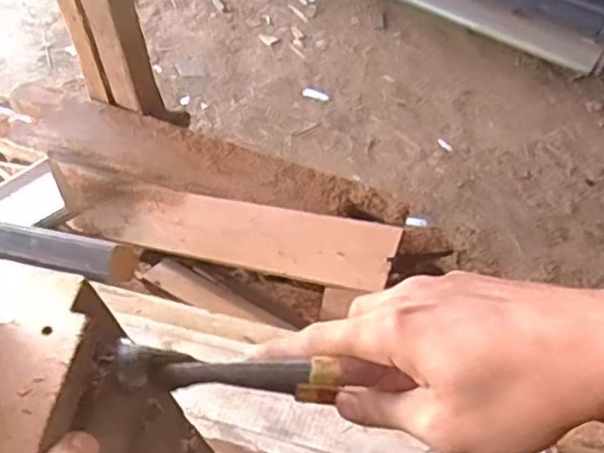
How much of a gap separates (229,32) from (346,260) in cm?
161.3

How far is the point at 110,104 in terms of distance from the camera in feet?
4.209

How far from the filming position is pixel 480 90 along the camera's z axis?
2.212 metres

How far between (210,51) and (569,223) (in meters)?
1.287

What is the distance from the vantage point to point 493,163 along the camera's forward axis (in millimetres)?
2103

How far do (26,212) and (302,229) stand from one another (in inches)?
18.27

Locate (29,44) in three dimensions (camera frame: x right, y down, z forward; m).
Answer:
(-0.973, -0.653, 2.370)

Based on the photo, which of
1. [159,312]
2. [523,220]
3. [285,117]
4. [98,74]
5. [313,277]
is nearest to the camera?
[159,312]

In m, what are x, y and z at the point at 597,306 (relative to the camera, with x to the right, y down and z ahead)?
(0.114, 0.031, 0.273)

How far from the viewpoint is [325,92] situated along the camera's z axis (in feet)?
7.420

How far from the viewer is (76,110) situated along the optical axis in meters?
1.283

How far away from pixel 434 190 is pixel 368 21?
2.416ft

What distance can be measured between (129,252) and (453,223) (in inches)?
46.09

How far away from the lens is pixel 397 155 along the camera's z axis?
7.012 feet

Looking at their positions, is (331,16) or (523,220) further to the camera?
(331,16)

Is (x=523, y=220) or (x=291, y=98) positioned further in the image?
(x=291, y=98)

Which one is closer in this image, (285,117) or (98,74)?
(98,74)

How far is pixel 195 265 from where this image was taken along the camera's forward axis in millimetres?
1137

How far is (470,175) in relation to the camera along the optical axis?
6.795ft

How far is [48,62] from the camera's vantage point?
2373mm

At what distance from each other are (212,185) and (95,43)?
318mm

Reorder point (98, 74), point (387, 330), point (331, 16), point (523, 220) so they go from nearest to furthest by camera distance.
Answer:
point (387, 330) → point (98, 74) → point (523, 220) → point (331, 16)

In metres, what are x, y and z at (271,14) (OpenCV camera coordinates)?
(-0.113, -0.769, 2.472)
